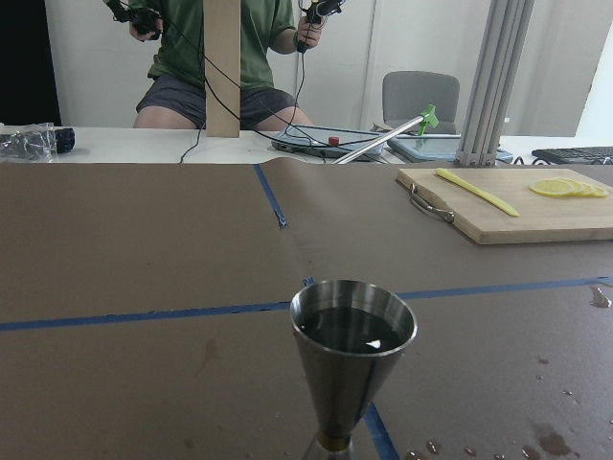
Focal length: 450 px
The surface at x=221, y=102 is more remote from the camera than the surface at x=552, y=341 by 90.6cm.
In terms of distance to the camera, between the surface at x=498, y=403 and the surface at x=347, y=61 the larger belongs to the surface at x=347, y=61.
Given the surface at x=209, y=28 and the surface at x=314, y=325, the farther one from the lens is the surface at x=209, y=28.
